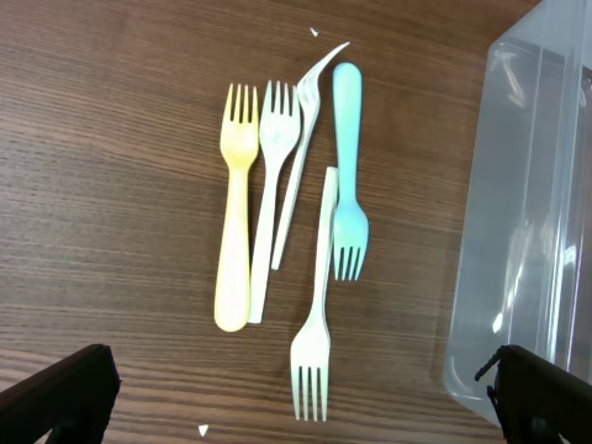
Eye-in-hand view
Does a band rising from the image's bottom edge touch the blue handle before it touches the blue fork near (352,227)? No
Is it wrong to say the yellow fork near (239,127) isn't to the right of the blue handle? No
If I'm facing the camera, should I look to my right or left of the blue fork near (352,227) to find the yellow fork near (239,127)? Right
